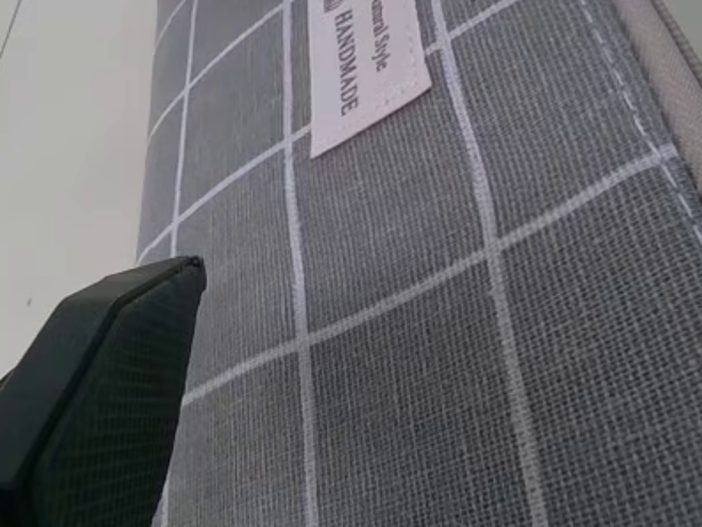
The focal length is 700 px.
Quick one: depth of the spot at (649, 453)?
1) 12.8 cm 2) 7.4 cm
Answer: 2) 7.4 cm
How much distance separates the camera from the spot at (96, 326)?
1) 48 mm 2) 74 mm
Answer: 2) 74 mm
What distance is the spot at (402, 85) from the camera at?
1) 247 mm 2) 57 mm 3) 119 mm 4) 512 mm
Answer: 3) 119 mm
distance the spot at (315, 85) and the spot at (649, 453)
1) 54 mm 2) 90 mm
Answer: 2) 90 mm
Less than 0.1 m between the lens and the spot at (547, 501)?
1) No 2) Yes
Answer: 2) Yes
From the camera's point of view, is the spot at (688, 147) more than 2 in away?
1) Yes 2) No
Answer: 1) Yes
